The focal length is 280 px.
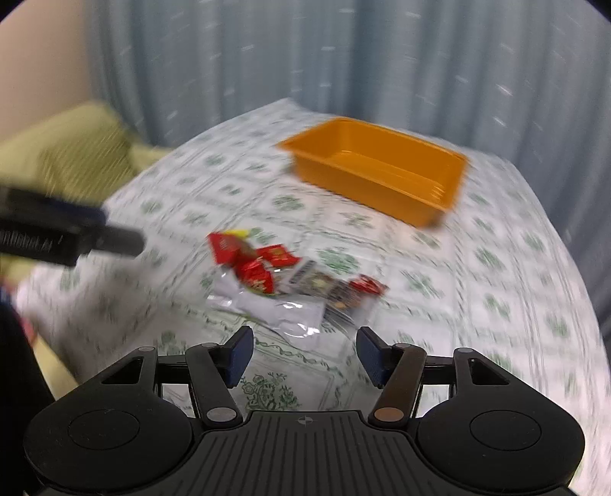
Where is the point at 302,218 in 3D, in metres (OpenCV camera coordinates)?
(-0.002, -0.061, 0.384)

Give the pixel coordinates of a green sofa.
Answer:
(73, 153)

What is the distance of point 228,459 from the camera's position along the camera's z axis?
0.043 meters

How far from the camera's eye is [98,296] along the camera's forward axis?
266mm

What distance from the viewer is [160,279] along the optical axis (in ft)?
0.956

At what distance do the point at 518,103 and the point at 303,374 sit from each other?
0.886m

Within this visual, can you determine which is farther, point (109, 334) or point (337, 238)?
point (337, 238)

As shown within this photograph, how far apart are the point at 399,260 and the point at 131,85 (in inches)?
53.64

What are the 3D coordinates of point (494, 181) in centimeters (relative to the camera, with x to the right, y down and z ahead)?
(43.0, -18.7, 52.5)

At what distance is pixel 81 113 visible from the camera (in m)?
0.851

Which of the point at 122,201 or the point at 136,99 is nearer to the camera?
the point at 122,201

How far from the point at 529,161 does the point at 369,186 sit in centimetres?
76.6

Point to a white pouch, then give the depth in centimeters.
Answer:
[275,311], 24.9 centimeters

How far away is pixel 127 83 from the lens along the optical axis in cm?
92.8

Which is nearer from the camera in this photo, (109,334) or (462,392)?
(462,392)

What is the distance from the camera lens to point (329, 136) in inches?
19.71

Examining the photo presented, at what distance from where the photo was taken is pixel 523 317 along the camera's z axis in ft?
0.860

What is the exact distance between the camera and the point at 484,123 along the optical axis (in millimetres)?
656

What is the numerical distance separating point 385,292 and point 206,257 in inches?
8.06
